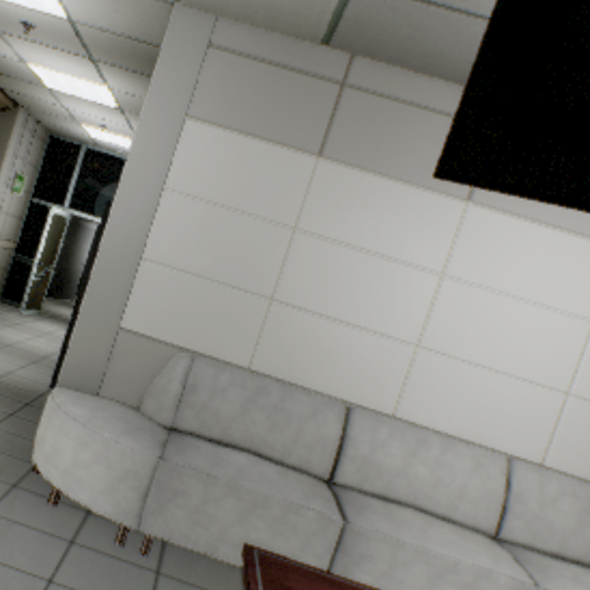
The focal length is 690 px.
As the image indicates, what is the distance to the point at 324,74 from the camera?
4720mm

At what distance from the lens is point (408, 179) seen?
4.80 m

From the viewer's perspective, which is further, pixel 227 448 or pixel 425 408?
pixel 425 408

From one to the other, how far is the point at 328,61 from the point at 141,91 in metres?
3.16

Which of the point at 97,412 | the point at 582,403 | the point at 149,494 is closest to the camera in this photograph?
the point at 149,494

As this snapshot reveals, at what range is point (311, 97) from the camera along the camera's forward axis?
4710 mm

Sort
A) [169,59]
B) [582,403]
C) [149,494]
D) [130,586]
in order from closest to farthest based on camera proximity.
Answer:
1. [130,586]
2. [149,494]
3. [169,59]
4. [582,403]

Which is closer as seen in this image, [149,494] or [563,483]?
[149,494]

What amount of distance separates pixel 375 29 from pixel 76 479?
3149 millimetres

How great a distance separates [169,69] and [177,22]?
316 mm

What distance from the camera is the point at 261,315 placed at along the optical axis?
15.4 ft

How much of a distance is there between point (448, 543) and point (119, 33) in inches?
174

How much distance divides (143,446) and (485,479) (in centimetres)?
222

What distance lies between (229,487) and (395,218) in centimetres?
210

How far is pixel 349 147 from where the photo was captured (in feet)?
15.6

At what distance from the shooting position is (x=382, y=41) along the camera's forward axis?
4396mm

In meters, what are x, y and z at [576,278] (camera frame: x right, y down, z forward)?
(1.74, -0.10, 4.93)

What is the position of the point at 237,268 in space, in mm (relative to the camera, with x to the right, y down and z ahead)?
(-414, -180, 4678)

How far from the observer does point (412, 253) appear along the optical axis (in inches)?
189

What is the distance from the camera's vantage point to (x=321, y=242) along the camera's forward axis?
15.5 ft

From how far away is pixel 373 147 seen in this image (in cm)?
477

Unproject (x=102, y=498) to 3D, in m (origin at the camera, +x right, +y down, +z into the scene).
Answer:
(-1.10, 1.16, 3.76)

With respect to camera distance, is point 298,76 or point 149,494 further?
point 298,76
